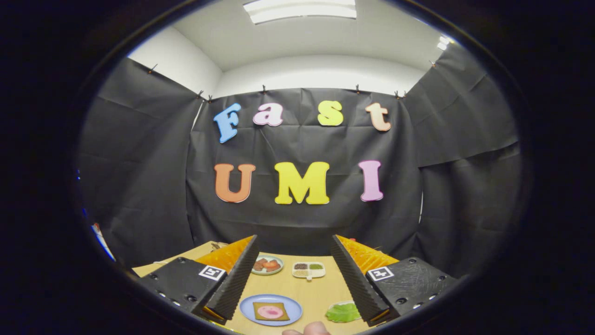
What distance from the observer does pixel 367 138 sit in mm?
961

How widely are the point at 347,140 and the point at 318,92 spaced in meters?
0.52

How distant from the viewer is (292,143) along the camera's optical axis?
99.1 cm

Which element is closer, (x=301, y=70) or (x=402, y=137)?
(x=402, y=137)

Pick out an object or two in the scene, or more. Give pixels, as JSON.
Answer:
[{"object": "bread", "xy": [270, 311]}, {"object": "leafy greens", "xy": [343, 312]}, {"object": "blue plate", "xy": [247, 307]}, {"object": "wooden counter", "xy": [316, 291]}]

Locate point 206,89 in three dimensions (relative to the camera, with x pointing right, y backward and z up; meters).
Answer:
(-1.200, -1.306, 1.175)

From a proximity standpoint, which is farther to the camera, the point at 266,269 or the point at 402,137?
the point at 402,137

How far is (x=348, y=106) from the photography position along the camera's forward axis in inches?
40.26

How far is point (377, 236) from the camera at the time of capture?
86.2cm

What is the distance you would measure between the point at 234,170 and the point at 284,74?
1300mm

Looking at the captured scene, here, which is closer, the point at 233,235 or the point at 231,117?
the point at 233,235

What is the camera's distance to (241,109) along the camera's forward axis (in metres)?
1.05

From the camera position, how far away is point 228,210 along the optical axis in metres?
0.92

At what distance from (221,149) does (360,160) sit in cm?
100.7

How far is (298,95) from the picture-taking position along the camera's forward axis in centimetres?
104.5

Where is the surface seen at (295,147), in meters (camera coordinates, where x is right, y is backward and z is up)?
(-0.043, -0.986, 0.176)

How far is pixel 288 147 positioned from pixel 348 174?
448 mm

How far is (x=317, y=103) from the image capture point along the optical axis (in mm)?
1033
